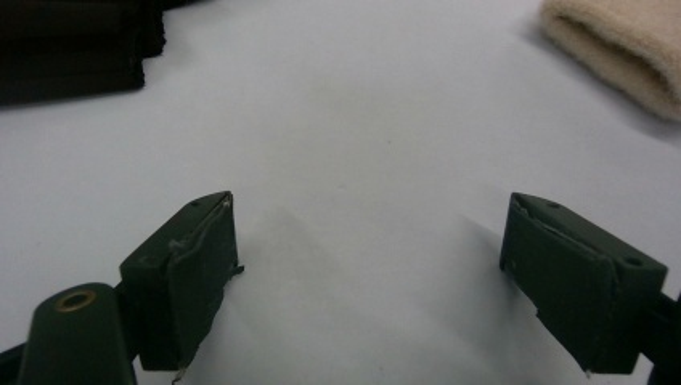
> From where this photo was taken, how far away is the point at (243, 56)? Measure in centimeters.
about 14.6 centimeters
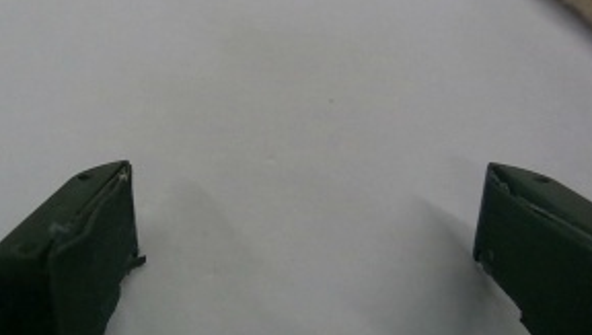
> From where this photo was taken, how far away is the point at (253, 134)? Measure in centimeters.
about 11.9 centimeters
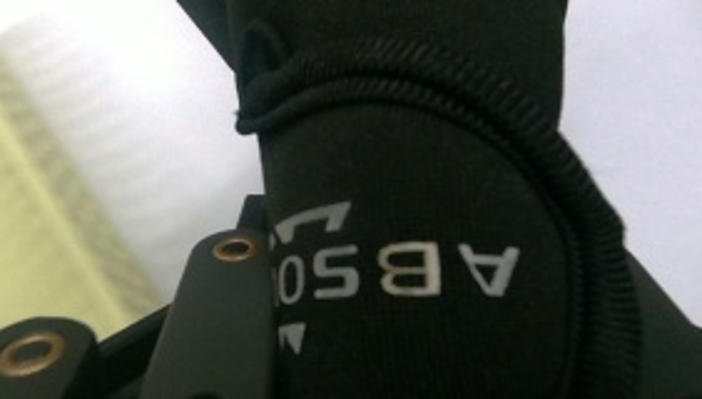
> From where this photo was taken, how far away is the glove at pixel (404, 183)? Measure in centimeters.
about 6.4 centimeters
